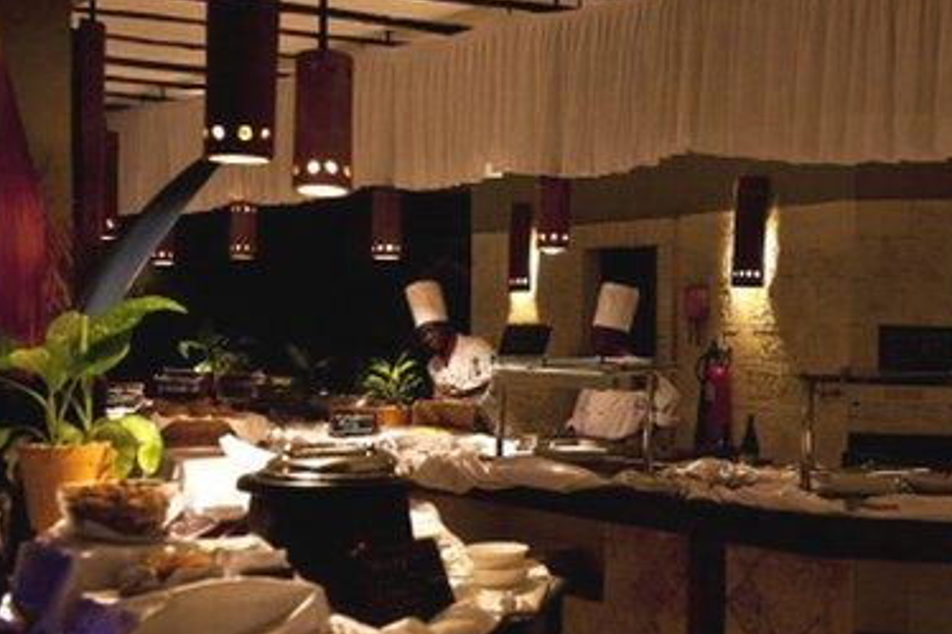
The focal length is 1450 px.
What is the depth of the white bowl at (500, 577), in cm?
346.8
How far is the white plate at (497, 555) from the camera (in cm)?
357.0
